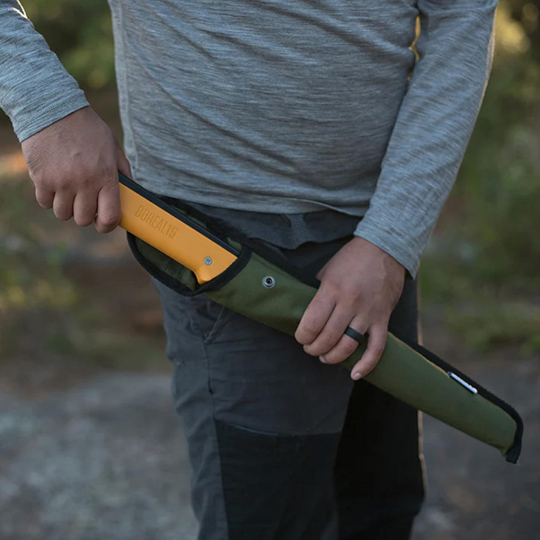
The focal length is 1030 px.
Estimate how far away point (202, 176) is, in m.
1.13
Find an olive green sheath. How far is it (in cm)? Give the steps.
Pixel: (287, 310)
Endpoints: (128, 234), (519, 434)
Span in the image = sqrt((519 - 128)^2 + (434 - 234)^2) = 439 px
Physical span: about 49.3 cm
Distance = focal length * physical span / span in the image = 1030 * 49.3 / 439 = 115.7 cm
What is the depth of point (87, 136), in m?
1.03
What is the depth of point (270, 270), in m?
1.11
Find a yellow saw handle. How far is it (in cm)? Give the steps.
Pixel: (172, 232)
Endpoints: (120, 194), (225, 269)
Span in the image = sqrt((225 - 120)^2 + (269 - 194)^2) = 129 px
Physical span: about 13.6 cm
Distance = focal length * physical span / span in the image = 1030 * 13.6 / 129 = 108.6 cm
